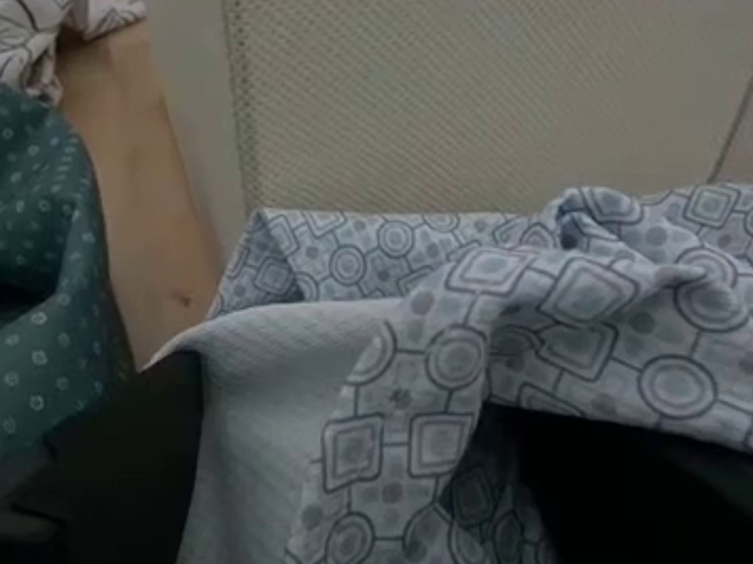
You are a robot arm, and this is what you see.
**For the fingertips to meet the pale blue patterned garment located at [605, 342], what sideways, vertical and forward/back shift is required? Report lengths in centimetres. Round it. Digits only. Count right and up and forward as positive.**
[+2, +2, -3]

